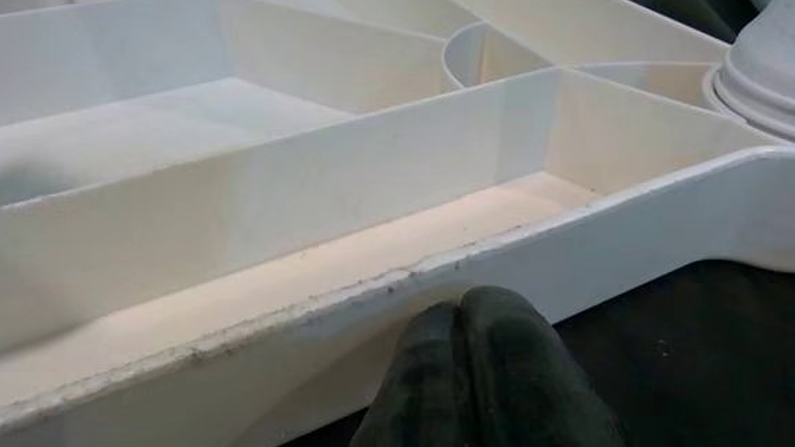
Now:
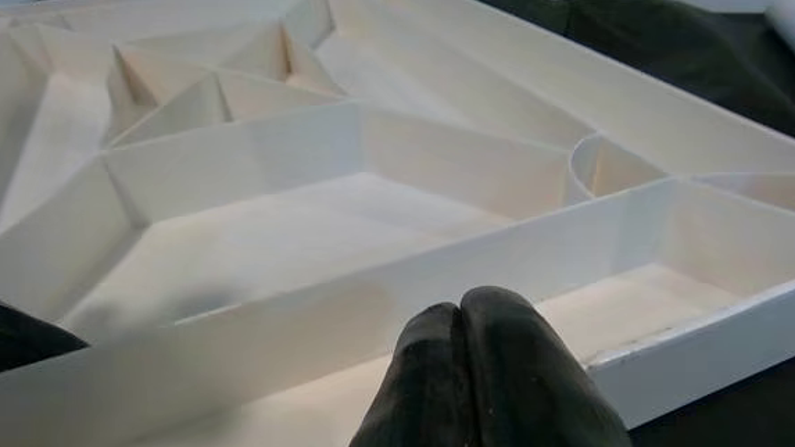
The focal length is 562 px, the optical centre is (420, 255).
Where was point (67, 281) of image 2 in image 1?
out of view
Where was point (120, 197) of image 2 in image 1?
out of view
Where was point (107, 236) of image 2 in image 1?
out of view
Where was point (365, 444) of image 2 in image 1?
on the gripper
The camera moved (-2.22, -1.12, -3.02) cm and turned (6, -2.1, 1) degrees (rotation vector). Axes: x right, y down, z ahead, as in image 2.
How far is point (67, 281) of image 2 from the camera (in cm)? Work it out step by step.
Same point in image 1: out of view, so can't triangulate
Estimated depth ≈ 17.5 cm
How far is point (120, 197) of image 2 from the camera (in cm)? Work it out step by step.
Same point in image 1: out of view, so can't triangulate
Estimated depth ≈ 20.0 cm
